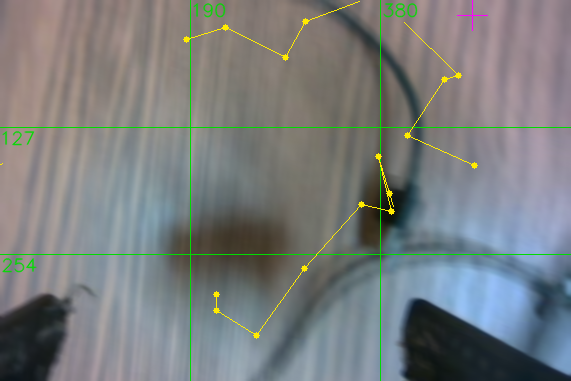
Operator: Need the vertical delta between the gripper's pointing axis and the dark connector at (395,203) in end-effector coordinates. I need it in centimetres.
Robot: Up 0.6 cm.
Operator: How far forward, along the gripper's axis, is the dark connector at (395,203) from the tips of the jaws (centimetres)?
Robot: Approximately 5.6 cm.
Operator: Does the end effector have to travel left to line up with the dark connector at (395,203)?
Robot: No.
